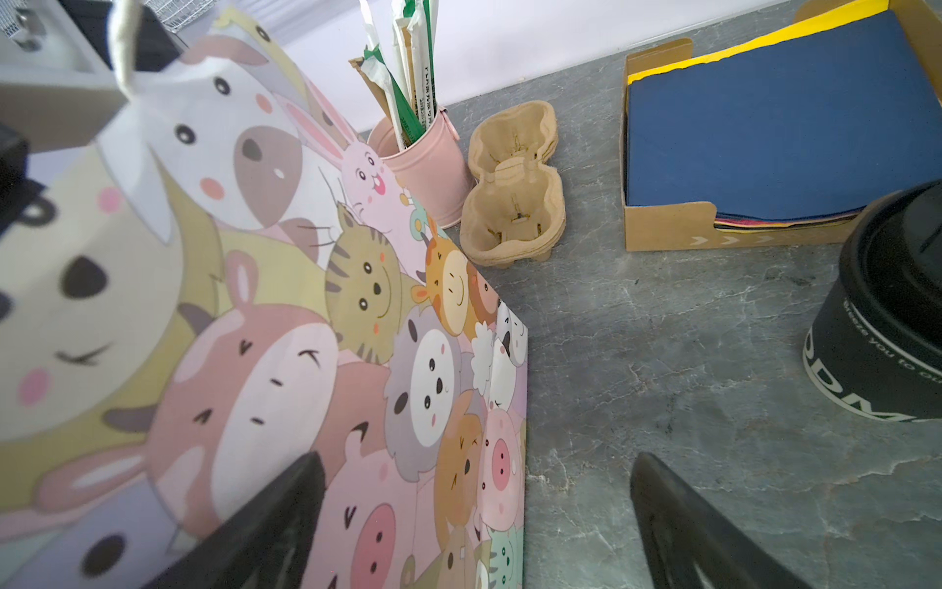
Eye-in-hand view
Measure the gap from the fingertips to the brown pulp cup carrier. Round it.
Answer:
0.30 m
